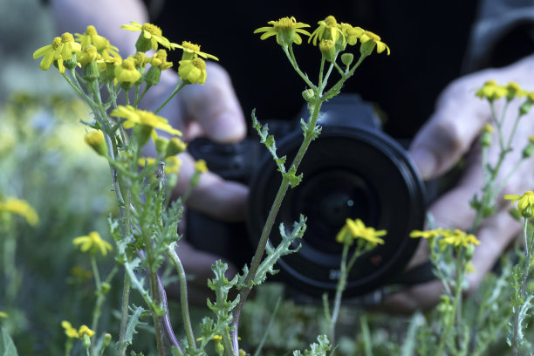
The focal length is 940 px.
Operator: What is the real-world size of the yellow flower at pixel (143,119) at its longest? [m] Return JSON.
Robot: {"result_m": 0.024}
Operator: Give me the width of the flower stem at pixel (271,219), please. [m] Return JSON.
Robot: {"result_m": 0.003}
Operator: Please tell me the depth of the yellow flower cluster at pixel (112,61) as seen from the camera. [m] Return JSON.
Robot: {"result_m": 0.349}
Operator: Guess the length of the yellow flower cluster at pixel (112,61). [m] Return JSON.
Robot: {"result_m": 0.069}
